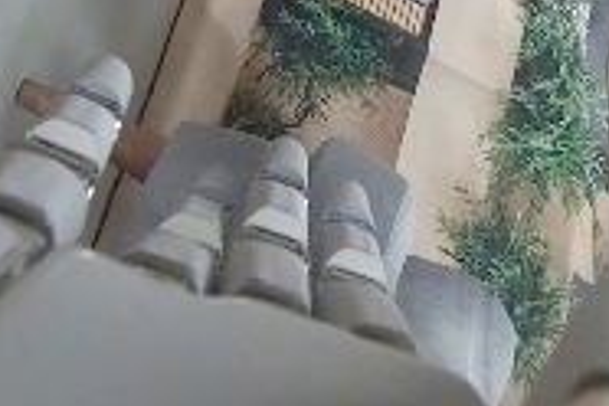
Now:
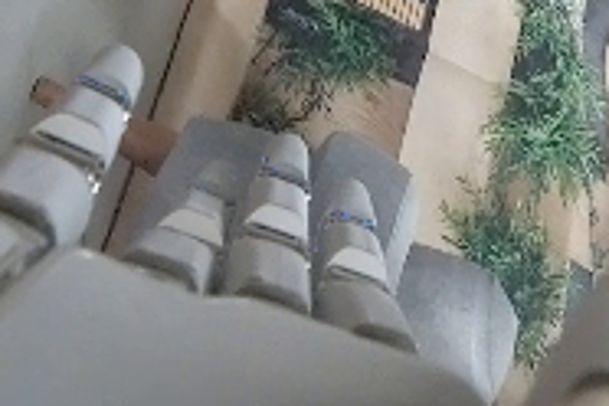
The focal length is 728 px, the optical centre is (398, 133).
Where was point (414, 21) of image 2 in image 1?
[413, 25]
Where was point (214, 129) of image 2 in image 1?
[204, 135]
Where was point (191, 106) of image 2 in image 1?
[180, 111]
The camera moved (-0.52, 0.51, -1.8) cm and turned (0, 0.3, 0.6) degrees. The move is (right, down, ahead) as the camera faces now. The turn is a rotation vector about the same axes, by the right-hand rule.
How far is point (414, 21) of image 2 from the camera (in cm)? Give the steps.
Same point in image 1: (413, 25)
Lens distortion: small, but non-square pixels can throw off triangulation
Depth by eye ≈ 59.5 cm
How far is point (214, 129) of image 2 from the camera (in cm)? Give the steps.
Same point in image 1: (204, 135)
Lens distortion: small
With the camera's turn undone = (204, 135) rotated by (0, -0.3, -0.6) degrees = (200, 137)
Parallax in x = 200 - 214 = -14 px
Pixels from centre = 200 - 398 = -198 px
Depth = (focal length × move right - pixels from centre × move ahead) / parallax = (728 × (-0.52) - (-198) × (-1.8)) / (-14) = (-378.56 - 356.4) / (-14) = -734.96 / (-14) = 52.5 cm
